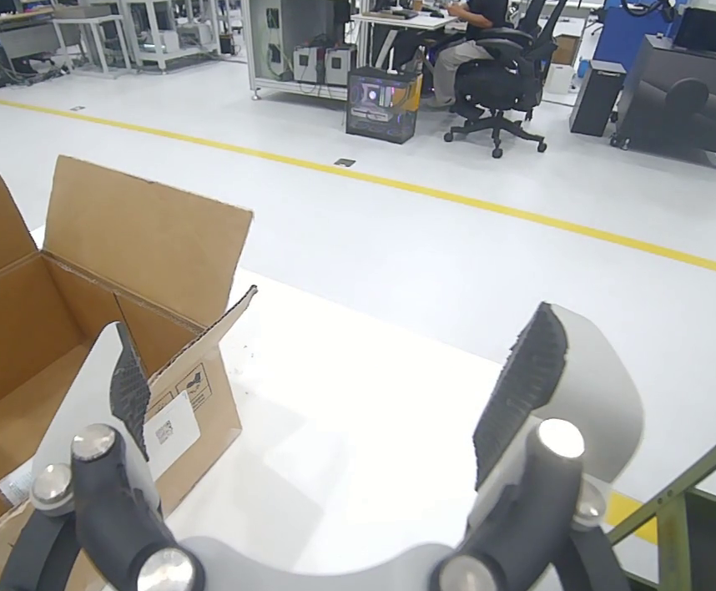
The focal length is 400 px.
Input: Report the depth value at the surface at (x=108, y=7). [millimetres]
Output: Looks like 4153 mm.
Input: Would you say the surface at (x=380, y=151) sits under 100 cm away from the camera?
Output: No
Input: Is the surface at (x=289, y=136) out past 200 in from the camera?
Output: No
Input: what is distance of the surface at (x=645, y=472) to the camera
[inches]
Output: About 43.3 in.
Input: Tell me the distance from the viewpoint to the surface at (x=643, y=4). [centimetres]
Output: Estimated at 293.1 cm.
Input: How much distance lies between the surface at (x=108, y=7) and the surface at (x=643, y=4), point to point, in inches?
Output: The distance is about 201.2 in.
